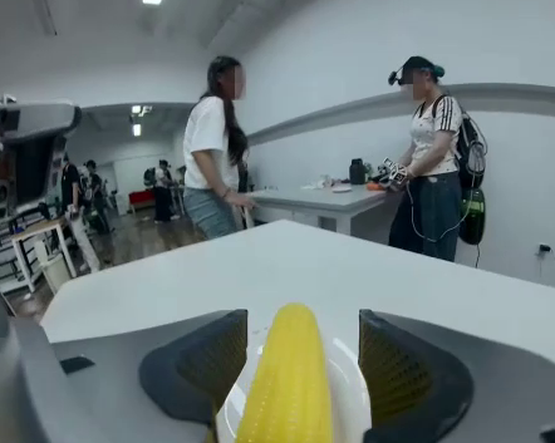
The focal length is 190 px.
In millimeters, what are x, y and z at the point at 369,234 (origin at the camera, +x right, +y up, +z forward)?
(924, -131, 1768)

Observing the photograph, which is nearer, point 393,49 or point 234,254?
point 234,254

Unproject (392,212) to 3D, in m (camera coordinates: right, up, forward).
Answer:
(1.029, 0.076, 1.520)

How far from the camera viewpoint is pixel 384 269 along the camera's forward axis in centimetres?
30.2

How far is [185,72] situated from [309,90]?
223.9cm

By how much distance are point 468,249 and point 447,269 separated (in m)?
1.382

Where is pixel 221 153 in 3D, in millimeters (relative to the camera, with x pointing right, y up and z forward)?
(-273, 324, 874)

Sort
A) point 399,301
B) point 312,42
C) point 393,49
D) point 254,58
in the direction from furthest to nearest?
point 254,58 → point 312,42 → point 393,49 → point 399,301

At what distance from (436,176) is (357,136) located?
39.51 inches

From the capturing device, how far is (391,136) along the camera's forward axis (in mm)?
1358

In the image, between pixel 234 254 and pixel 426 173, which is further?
pixel 426 173

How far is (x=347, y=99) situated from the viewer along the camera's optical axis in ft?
4.858

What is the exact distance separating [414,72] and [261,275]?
1.223m

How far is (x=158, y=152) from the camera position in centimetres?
552.2

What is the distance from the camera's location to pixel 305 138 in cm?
209.7

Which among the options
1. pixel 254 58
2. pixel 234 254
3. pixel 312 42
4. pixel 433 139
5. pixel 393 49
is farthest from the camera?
pixel 254 58

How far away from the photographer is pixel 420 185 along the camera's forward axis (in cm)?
89.8

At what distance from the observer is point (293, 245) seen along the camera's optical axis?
0.454 metres

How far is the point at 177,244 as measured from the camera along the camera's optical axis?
9.113 ft

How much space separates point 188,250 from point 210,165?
489 millimetres

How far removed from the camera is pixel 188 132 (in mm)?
881

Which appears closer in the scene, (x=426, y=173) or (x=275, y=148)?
(x=426, y=173)

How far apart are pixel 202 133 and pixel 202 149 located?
79 mm
